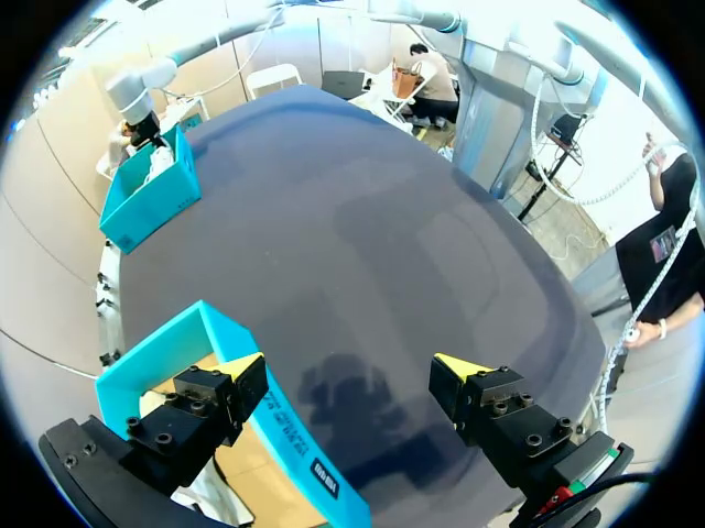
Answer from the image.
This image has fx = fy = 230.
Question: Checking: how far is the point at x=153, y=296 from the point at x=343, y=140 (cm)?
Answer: That's roughly 65.8 centimetres.

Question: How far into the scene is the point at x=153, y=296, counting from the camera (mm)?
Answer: I'd say 387 millimetres.

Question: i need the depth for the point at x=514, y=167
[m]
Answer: The camera is 0.696 metres from the point at x=514, y=167.

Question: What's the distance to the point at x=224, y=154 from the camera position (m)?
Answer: 0.618 metres.

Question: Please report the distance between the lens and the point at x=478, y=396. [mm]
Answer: Its depth is about 62 millimetres.

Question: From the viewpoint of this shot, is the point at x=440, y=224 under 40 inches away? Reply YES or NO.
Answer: YES

